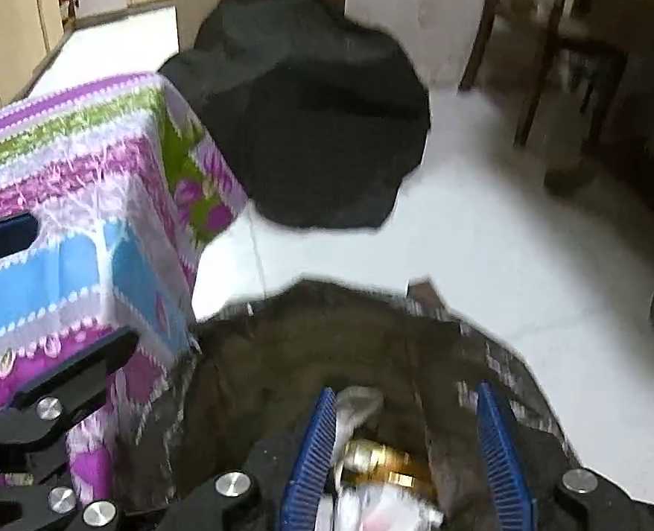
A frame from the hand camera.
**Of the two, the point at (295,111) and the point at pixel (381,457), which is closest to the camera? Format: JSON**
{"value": "point at pixel (381,457)"}

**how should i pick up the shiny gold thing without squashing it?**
grip it gently and lift slowly

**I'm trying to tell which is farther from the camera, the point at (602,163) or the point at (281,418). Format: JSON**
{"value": "point at (602,163)"}

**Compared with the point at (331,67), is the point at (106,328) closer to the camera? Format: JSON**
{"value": true}

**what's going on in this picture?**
a gripper with blue ridged fingers is over an open black bag with some shiny gold and white items inside, next to a colorful patterned cloth on a white floor.

